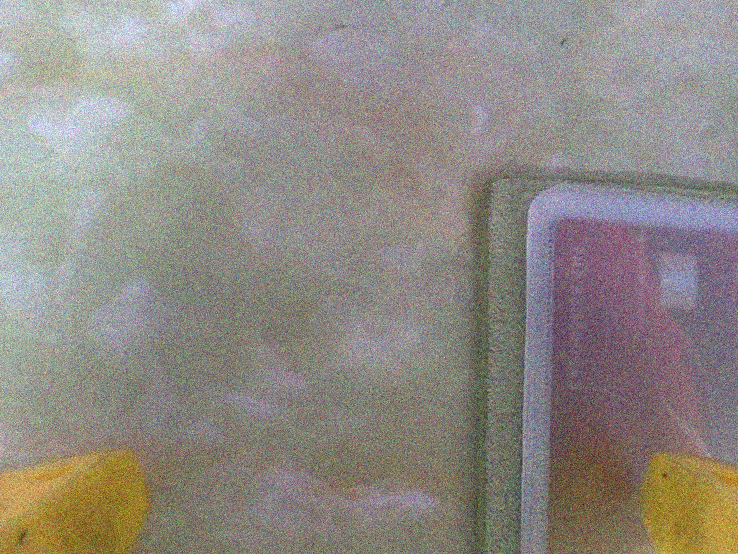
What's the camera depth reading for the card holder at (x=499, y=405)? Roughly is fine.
10 centimeters
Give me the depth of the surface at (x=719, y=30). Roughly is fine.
12 centimeters
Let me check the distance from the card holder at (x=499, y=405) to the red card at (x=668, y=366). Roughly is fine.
4 centimeters
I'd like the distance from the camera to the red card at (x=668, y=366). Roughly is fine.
11 centimeters
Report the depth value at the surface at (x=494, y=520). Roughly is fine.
10 centimeters
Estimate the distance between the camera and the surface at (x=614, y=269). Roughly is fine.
11 centimeters
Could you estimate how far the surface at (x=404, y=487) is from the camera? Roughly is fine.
10 centimeters
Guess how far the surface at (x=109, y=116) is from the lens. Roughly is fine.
10 centimeters
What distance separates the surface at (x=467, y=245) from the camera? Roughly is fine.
11 centimeters
